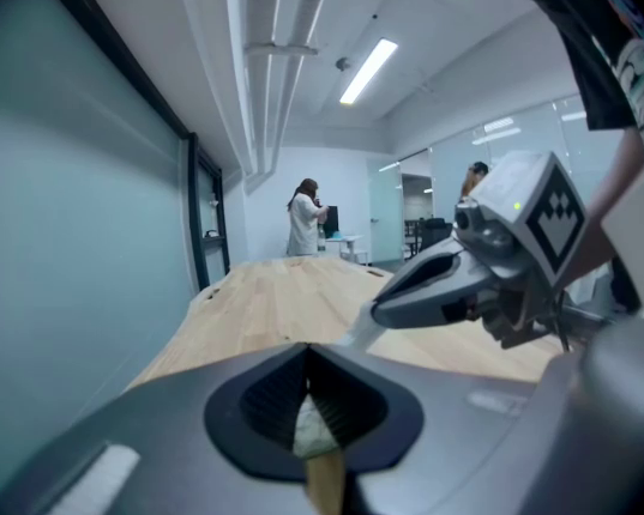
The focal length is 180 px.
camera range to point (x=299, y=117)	2.6 m.
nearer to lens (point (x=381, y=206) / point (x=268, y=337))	Point (x=268, y=337).
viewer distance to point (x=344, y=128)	2.9 m.
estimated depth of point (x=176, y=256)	0.9 m.
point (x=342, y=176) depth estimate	3.0 m.
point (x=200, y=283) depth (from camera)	1.1 m.
